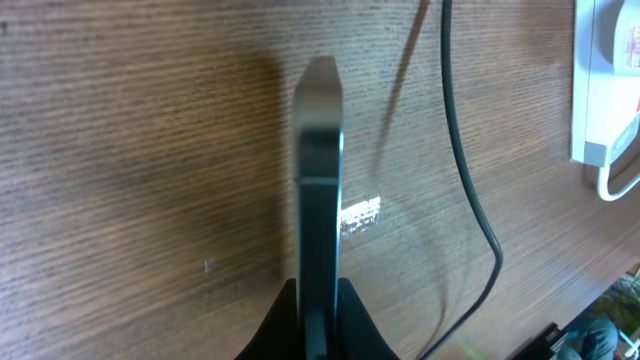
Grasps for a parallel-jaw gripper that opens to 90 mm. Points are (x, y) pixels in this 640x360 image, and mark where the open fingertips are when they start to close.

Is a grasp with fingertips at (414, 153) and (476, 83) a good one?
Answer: Yes

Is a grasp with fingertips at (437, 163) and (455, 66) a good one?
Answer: No

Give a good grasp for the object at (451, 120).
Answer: [[426, 123], [462, 100]]

